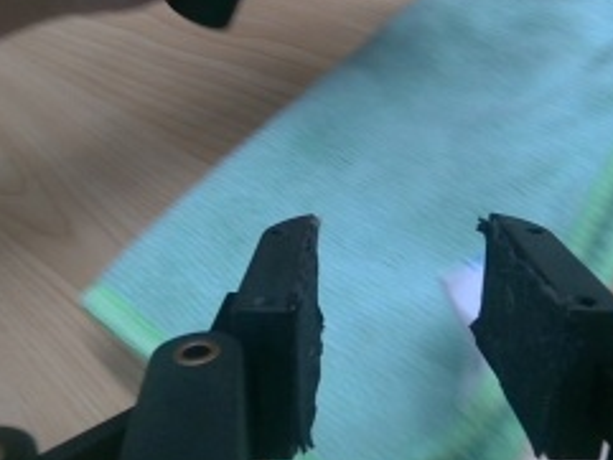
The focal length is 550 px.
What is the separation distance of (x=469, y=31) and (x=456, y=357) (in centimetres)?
14.6

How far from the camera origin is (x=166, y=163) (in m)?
0.23

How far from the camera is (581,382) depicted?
2.75 inches

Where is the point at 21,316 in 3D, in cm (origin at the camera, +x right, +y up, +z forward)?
(-9.4, -2.9, 19.1)

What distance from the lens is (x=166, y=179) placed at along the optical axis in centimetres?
22.0

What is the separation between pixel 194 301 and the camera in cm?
16.9

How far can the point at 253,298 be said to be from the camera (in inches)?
3.02

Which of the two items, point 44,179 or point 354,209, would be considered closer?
point 354,209

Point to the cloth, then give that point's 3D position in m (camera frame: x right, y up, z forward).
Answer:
(479, 141), at (0.061, 0.032, 0.191)

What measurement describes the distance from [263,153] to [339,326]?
76 millimetres

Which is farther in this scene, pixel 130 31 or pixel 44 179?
pixel 130 31

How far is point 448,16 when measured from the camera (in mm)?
234

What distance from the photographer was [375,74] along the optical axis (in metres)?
0.22

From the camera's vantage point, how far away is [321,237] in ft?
0.59

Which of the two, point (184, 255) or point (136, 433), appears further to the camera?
point (184, 255)

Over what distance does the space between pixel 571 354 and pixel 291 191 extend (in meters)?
0.13

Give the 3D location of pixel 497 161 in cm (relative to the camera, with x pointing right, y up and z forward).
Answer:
(6.5, 2.3, 18.4)
